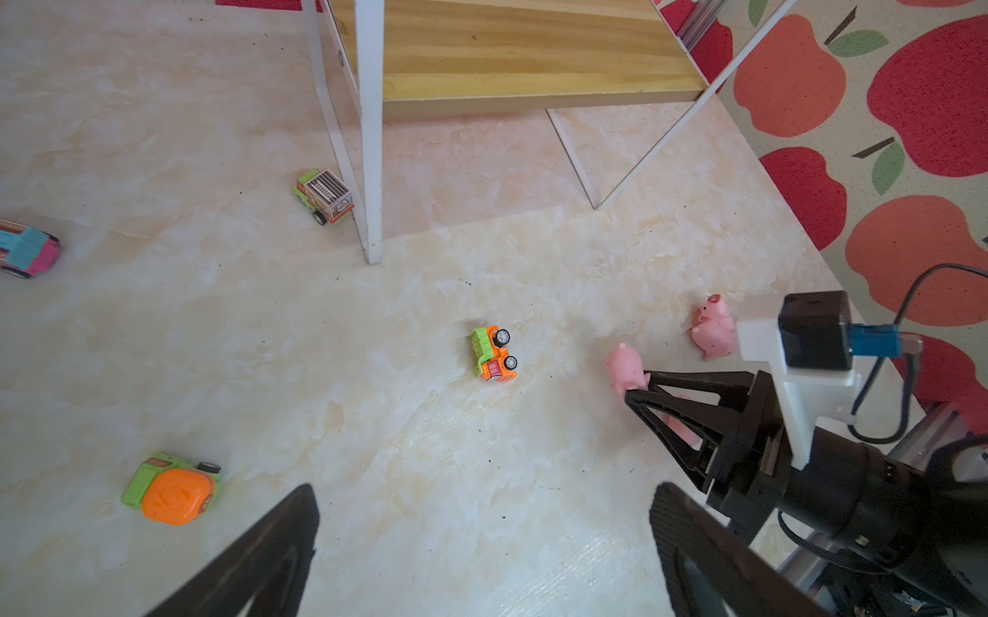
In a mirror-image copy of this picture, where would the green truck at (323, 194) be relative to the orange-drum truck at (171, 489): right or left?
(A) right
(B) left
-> B
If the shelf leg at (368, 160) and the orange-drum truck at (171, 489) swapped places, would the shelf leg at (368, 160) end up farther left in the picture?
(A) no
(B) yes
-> B
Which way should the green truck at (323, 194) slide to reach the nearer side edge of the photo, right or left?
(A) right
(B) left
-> B
